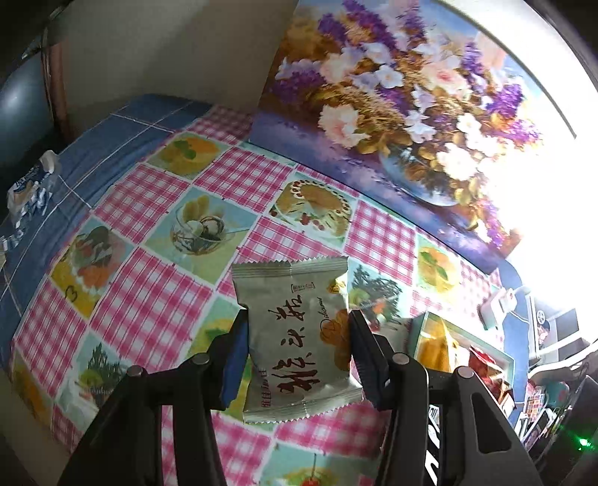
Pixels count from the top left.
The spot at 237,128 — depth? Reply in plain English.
The camera is 0.411 m from the spot at 237,128.

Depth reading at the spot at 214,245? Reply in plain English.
The spot at 214,245 sits about 0.274 m away.

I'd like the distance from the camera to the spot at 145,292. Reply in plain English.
Estimated at 0.221 m.

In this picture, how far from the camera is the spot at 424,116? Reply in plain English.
Its depth is about 0.270 m.

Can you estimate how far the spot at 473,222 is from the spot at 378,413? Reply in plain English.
Around 0.370 m.

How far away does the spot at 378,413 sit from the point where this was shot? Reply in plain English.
The depth is 0.215 m.

